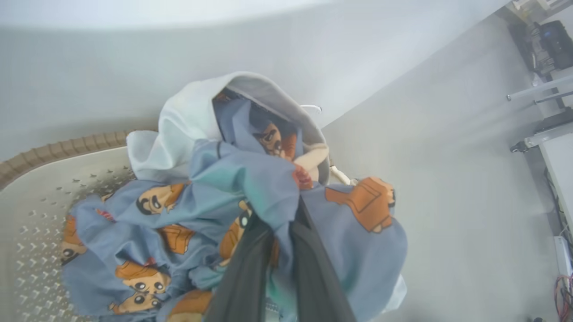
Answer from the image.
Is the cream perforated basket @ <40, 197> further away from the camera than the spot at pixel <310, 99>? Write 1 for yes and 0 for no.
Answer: 0
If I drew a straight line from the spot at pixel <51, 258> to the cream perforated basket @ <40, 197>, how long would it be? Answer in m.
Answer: 0.075 m
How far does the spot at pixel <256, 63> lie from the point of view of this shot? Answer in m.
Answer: 0.149 m
